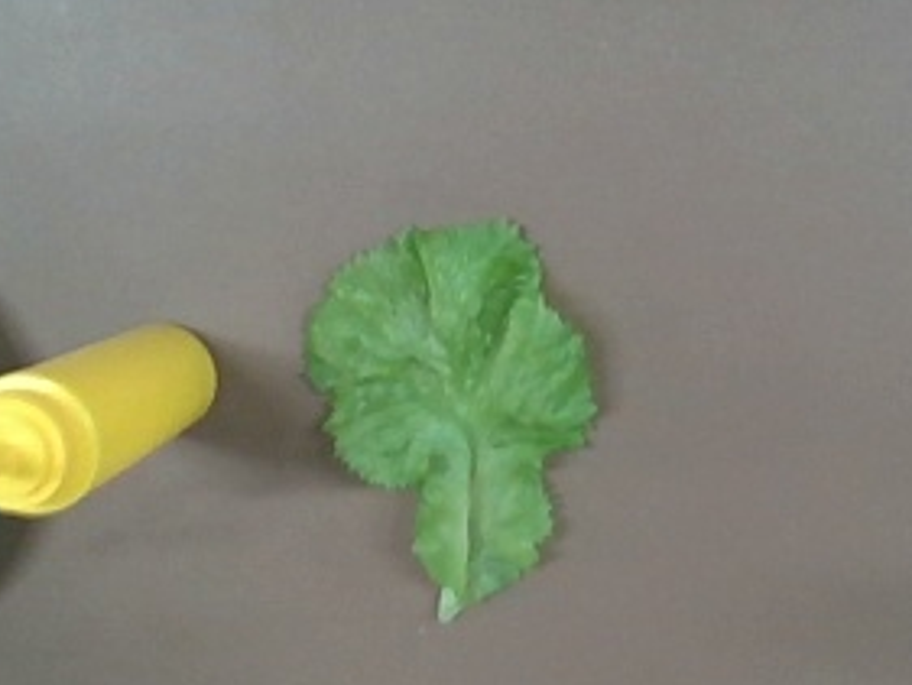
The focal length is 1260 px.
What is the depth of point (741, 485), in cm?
53.8
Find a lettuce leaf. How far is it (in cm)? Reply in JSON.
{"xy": [452, 381], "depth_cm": 52.5}
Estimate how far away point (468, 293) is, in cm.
51.5
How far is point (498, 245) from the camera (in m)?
0.516
